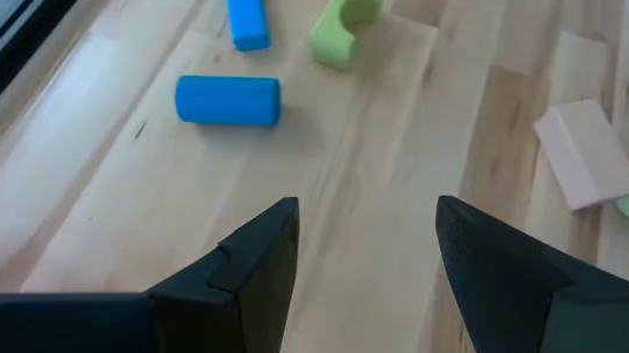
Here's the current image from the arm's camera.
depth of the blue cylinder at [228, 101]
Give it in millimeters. 236
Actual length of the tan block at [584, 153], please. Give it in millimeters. 61
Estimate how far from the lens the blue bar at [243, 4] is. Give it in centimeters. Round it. 28
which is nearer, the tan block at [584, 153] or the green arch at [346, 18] tan block
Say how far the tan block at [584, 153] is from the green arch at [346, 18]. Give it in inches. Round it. 7
